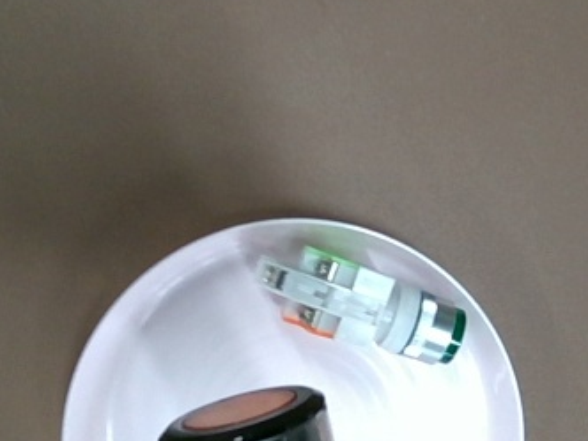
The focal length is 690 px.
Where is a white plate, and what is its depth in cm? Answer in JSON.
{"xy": [193, 335], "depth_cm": 28.0}
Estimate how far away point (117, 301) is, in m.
0.265
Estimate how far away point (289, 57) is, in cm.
27.8
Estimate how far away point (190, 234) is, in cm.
28.2
